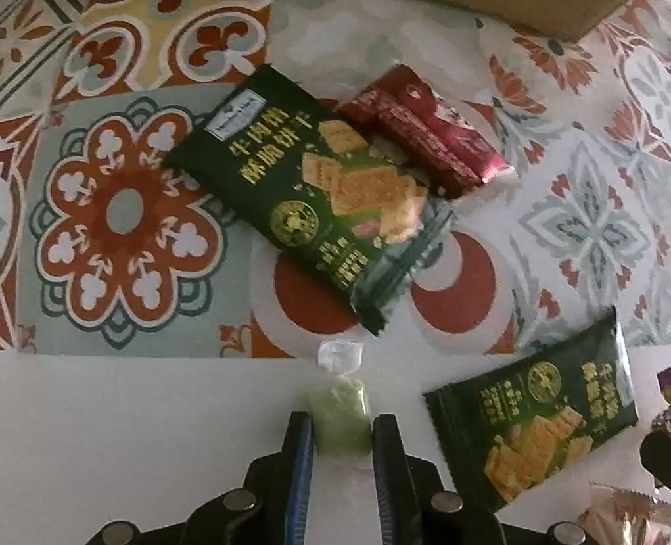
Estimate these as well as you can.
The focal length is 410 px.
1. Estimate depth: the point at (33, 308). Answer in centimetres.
It's roughly 11.5 cm from the lens.
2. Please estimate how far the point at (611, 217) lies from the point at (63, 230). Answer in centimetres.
Roughly 21.9 cm.
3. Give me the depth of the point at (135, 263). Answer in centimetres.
The point at (135, 263) sits about 12.2 cm away.
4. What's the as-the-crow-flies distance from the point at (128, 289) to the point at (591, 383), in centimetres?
Close to 16.5 cm.
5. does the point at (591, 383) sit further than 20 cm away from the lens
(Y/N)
N
